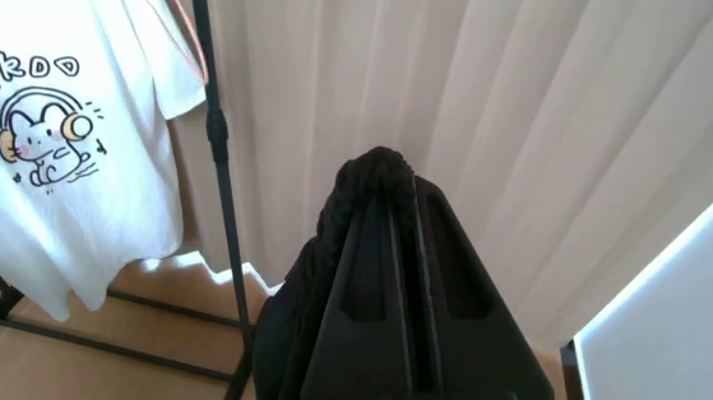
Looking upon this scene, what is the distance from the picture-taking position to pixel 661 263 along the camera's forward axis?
97.8 cm

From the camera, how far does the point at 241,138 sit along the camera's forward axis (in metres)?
0.986

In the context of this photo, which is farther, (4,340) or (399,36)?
(4,340)

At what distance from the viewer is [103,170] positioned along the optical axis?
2.715 feet

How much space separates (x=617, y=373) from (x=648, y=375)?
120 mm

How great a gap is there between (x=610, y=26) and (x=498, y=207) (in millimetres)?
444

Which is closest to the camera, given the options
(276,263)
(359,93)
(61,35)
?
(61,35)

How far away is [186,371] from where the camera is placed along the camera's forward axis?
1152mm

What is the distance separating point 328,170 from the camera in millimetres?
1015

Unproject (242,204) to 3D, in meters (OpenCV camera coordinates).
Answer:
(-0.303, 0.012, 1.137)

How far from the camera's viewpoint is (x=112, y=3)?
26.63 inches

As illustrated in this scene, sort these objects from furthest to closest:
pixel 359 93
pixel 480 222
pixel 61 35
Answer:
1. pixel 480 222
2. pixel 359 93
3. pixel 61 35

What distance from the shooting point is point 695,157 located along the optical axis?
795 mm

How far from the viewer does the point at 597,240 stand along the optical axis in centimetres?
99.4

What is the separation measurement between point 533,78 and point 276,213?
702 millimetres

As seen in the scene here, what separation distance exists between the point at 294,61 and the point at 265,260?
644mm

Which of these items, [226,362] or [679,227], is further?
[226,362]

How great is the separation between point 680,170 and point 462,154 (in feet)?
1.440

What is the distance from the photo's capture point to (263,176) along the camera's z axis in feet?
3.434

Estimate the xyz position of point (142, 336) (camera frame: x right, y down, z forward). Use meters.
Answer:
(-0.617, 0.397, 1.211)

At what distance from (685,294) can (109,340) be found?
1.477 metres

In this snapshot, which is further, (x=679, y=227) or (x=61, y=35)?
(x=679, y=227)

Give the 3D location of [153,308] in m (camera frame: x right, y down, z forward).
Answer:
(-0.616, 0.333, 1.279)
